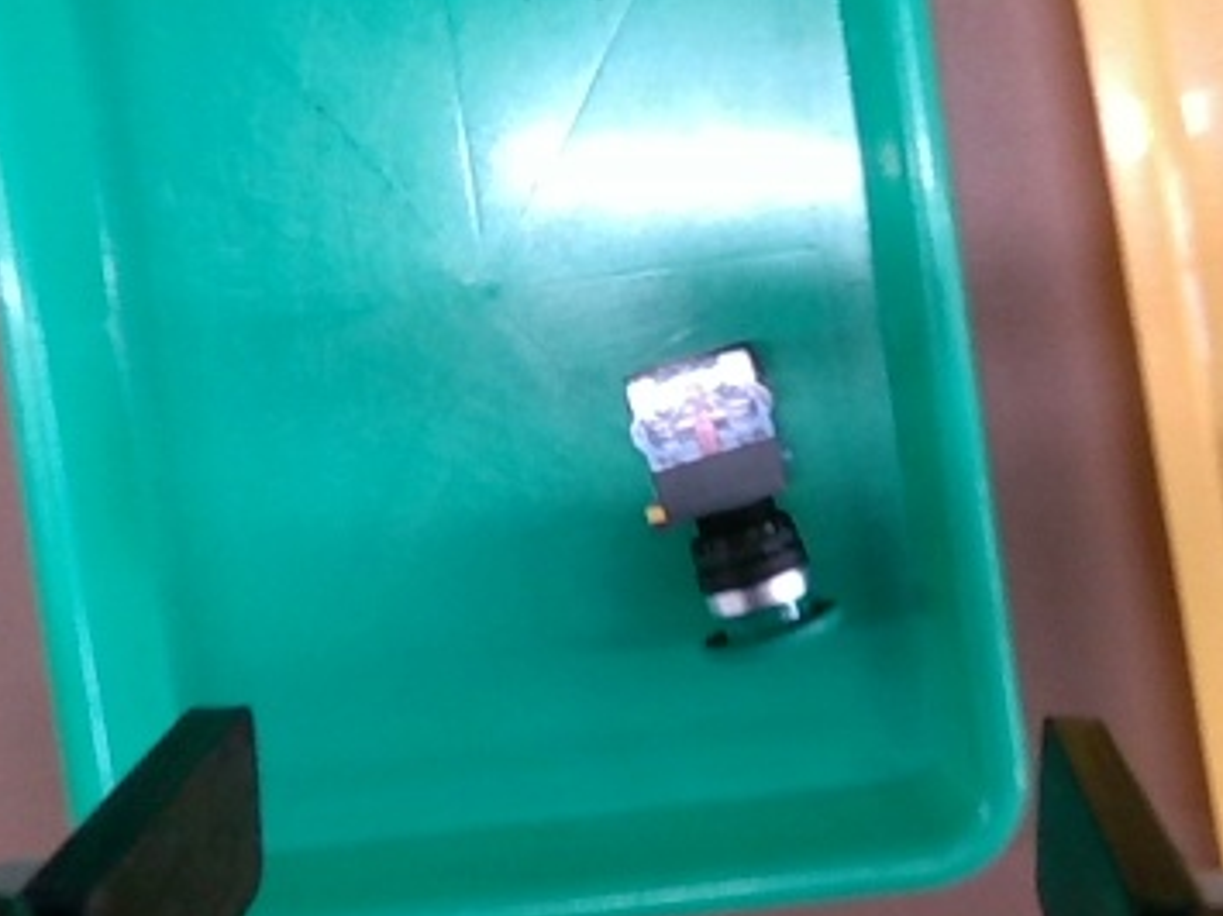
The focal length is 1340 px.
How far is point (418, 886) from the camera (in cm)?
35.7
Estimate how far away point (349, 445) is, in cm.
36.9
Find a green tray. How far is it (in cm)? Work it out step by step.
Pixel: (439, 12)
Edge pixels: (5, 358), (950, 223)
Size in pixels = sqrt((950 - 5)**2 + (358 - 223)**2) = 955 px
True size ~ 24.9 cm
Depth = focal length * true size / size in pixels = 1340 * 24.9 / 955 = 34.9 cm
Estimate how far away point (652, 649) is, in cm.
36.8
